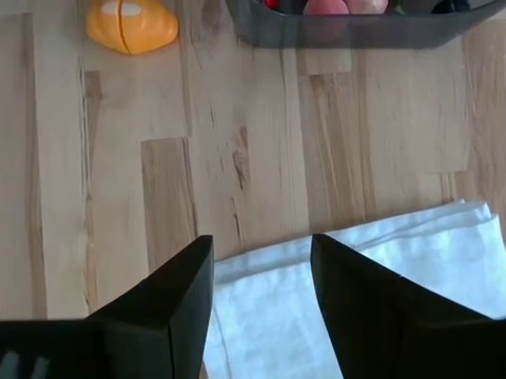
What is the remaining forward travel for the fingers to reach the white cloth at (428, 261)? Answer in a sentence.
Moving straight along its axis, the tool tip reaches the level of the white cloth at (428, 261) after 0.12 m.
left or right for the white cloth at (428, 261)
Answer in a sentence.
To reach the white cloth at (428, 261), the hand has to go right.
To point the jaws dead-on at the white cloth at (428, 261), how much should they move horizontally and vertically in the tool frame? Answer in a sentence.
The in-plane displacement from the gripper axis to the white cloth at (428, 261) amounts to 0.13 m to the right and 0.08 m down.
